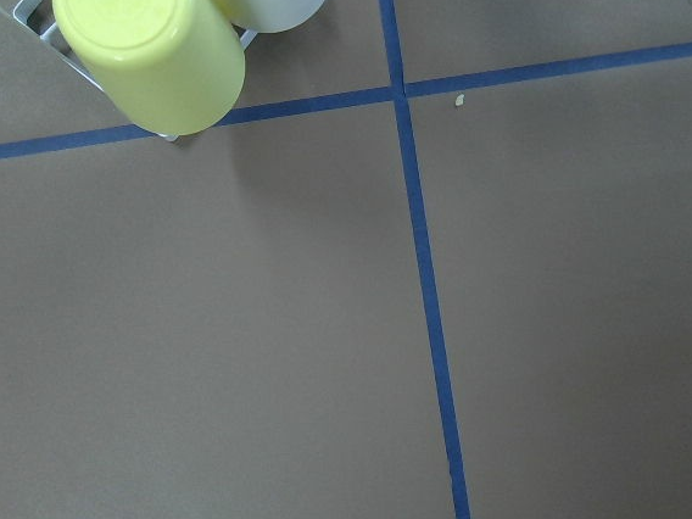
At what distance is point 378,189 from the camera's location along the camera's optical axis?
1.260 feet

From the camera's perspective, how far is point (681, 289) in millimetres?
382

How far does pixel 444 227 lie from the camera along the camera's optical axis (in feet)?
1.258

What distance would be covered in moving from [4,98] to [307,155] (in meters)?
0.209

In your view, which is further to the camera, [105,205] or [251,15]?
[105,205]

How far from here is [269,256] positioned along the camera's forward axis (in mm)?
384

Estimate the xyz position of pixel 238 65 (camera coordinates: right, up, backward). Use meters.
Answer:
(-0.055, 0.099, -0.292)

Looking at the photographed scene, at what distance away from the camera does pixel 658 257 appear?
38.2 cm

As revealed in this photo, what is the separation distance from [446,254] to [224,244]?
15.0cm

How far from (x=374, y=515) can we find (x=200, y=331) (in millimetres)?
172

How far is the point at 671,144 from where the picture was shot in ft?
1.258

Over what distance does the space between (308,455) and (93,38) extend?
28.0cm

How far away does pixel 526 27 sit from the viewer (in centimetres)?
38.5

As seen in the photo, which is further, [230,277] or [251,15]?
[230,277]

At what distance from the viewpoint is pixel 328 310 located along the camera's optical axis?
0.383 metres

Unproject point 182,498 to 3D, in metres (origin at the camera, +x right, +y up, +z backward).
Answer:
(-0.111, -0.162, -0.382)

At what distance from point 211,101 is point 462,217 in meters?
0.184

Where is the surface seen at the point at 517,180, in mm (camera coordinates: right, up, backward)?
(116, 53, -384)

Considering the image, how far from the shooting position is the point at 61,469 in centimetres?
38.2

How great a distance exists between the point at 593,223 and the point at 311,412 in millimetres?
230
